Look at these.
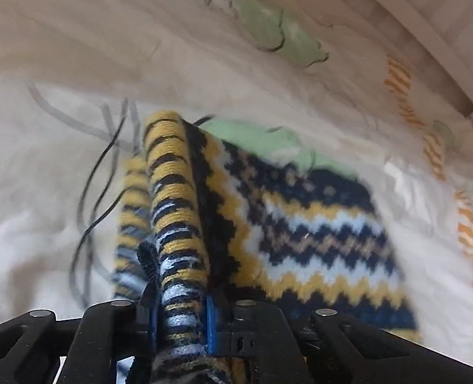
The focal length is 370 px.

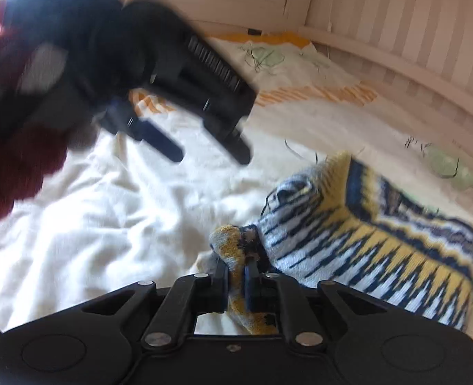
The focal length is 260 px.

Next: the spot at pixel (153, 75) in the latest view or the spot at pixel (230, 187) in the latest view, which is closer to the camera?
spot at pixel (153, 75) in the latest view
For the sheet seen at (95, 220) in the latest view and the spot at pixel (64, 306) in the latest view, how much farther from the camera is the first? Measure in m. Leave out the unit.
0.07
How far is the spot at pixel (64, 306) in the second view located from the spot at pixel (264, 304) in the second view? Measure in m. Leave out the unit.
0.12
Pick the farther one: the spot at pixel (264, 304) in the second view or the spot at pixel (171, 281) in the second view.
spot at pixel (171, 281) in the second view
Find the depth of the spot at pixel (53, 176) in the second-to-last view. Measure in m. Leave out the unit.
0.18
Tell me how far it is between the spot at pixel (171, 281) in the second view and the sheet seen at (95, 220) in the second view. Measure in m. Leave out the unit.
0.08
